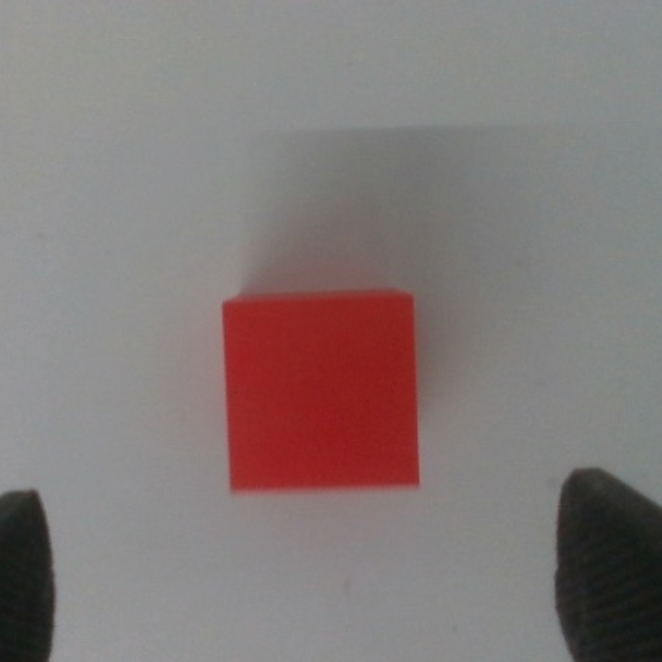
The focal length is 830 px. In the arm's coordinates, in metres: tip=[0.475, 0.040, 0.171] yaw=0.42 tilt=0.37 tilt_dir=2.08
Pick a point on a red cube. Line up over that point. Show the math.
Red cube: pixel (320, 390)
Spot straight below the gripper: (320, 442)
Error right in the picture ~ 0.000 m
Error up in the picture ~ 0.013 m
Picture right, in the arm's axes = (cos(yaw), sin(yaw)) = (cos(0.42), sin(0.42)) = (0.913, 0.408)
Picture up, in the arm's axes = (-sin(yaw), cos(yaw)) = (-0.408, 0.913)
Move = error right * picture right + error up * picture up = 0.000 * (0.913, 0.408) + 0.013 * (-0.408, 0.913) = (-0.005, 0.012) m
New position = tip + move = (0.475, 0.040) + (-0.005, 0.012) = (0.470, 0.052) m
Length of the move = sqrt((-0.005)**2 + 0.012**2) = 0.013 m
Lined up before the move (within 0.02 m)? 0.013 < 0.02, so yes
